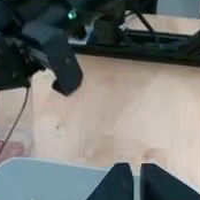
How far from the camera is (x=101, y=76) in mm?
617

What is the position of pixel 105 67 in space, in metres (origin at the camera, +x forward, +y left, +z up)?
(0.639, -0.009, 0.056)

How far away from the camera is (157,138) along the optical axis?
50.3 cm

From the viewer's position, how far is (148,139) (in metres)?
0.501

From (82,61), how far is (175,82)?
0.165 meters

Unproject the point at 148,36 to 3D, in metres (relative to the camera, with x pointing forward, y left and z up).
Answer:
(0.684, -0.089, 0.116)

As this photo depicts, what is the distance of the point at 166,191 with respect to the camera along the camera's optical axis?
0.278 feet

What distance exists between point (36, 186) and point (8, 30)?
0.160 meters

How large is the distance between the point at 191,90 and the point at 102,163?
0.208 meters

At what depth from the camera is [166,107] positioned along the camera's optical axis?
0.554 m

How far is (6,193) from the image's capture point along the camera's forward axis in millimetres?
364

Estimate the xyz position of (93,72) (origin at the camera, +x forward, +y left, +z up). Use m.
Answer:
(0.630, 0.011, 0.047)

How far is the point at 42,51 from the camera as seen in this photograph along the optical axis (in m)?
0.268

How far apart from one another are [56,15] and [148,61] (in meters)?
0.350

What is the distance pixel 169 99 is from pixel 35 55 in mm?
321

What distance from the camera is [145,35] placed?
0.686 metres

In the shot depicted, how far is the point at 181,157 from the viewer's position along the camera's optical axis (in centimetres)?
47.4
